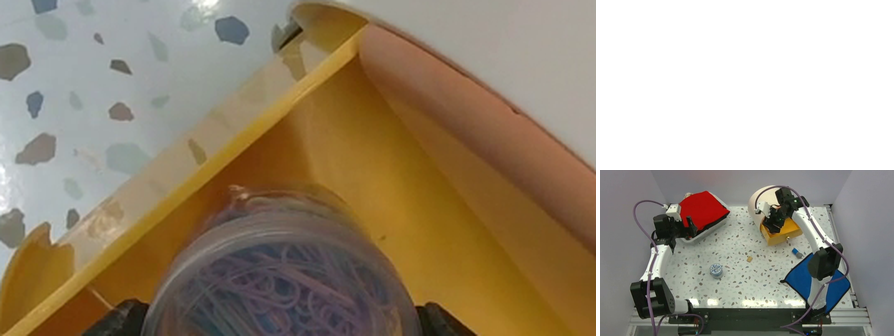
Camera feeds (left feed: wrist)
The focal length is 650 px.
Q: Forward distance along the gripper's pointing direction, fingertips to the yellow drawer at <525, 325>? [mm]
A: Approximately 55mm
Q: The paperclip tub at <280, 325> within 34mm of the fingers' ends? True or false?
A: True
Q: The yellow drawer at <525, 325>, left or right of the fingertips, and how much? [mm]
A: 95mm to the right
